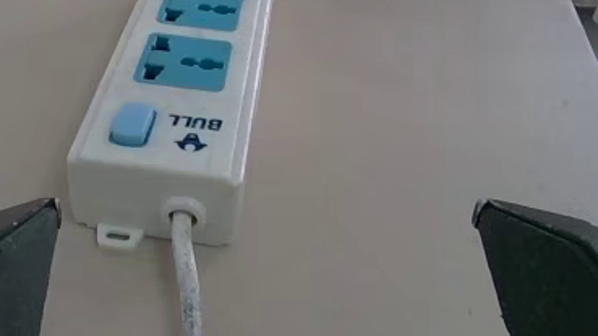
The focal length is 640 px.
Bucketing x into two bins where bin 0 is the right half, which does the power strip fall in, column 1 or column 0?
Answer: column 1
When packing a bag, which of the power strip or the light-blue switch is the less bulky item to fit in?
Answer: the light-blue switch
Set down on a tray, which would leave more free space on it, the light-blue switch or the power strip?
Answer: the light-blue switch
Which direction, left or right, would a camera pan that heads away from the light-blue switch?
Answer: right
